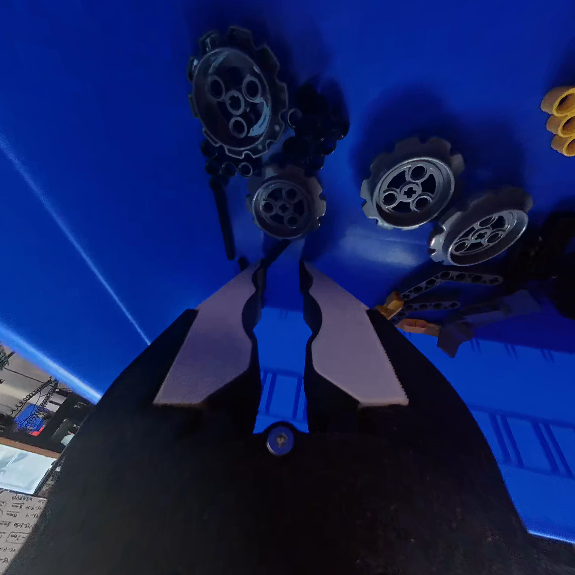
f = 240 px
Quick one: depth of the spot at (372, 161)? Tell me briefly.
0.107 meters from the camera.

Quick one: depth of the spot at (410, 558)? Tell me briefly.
0.038 meters from the camera.

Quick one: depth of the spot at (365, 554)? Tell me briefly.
0.038 meters from the camera.

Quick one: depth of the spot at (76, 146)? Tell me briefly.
0.062 meters from the camera.

